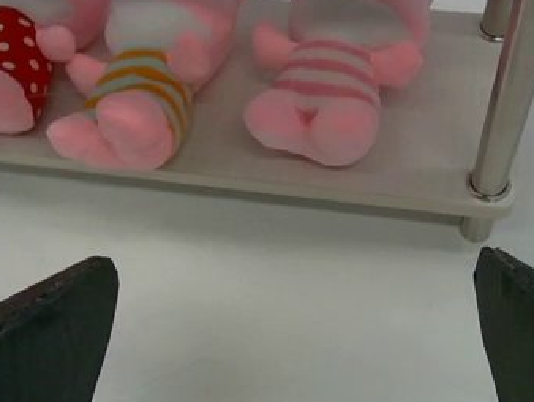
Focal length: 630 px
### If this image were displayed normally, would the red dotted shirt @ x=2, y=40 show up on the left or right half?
left

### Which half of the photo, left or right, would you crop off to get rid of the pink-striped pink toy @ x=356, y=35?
right

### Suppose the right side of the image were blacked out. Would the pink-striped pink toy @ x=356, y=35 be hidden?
yes

